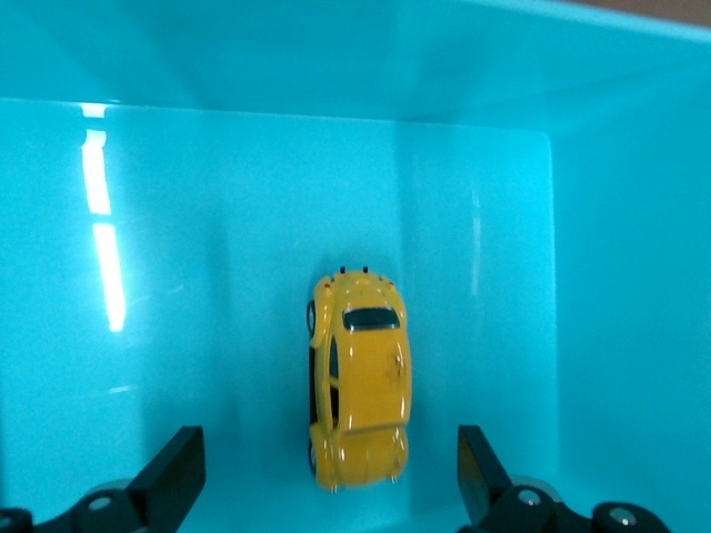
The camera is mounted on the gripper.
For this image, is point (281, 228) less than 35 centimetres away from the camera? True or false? True.
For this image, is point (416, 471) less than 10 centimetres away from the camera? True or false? False.
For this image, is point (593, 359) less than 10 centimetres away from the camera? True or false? False.
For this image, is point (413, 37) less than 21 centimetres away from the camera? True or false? True.
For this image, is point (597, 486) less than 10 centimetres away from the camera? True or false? False.
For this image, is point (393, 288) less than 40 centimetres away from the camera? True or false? True.
